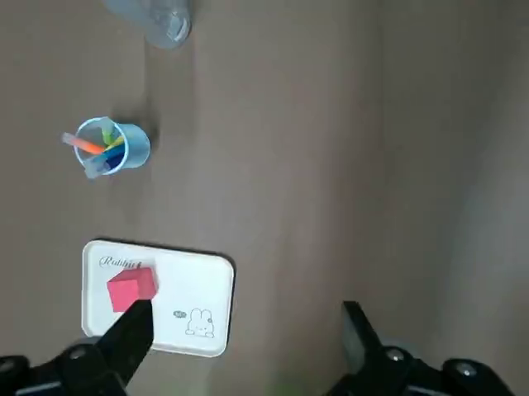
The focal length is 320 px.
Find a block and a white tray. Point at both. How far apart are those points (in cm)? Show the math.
Block: pixel (133, 285), depth: about 57.9 cm
White tray: pixel (192, 301), depth: about 64.7 cm
Offset across the image: about 10.4 cm
Depth offset = 64.7 - 57.9 = 6.8 cm
Straight-line distance = sqrt(offset across the image^2 + depth offset^2) = sqrt(10.4^2 + 6.8^2) = 12.4 cm
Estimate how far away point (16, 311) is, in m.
0.672
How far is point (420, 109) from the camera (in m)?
0.563
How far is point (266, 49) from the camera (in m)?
0.558
